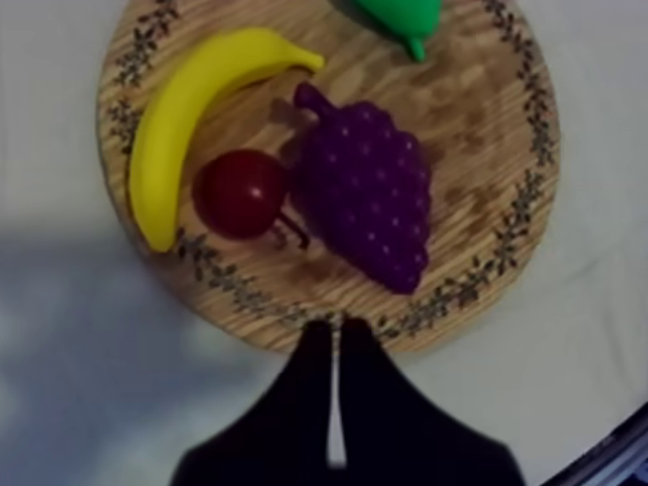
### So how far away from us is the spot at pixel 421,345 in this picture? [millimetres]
337 millimetres

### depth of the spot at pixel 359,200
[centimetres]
29.3 centimetres

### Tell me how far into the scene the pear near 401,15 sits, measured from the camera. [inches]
12.5 inches

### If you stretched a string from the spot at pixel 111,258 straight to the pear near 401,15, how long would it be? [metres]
0.245 metres

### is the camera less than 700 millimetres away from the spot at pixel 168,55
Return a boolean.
true

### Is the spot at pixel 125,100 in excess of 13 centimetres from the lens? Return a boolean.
true

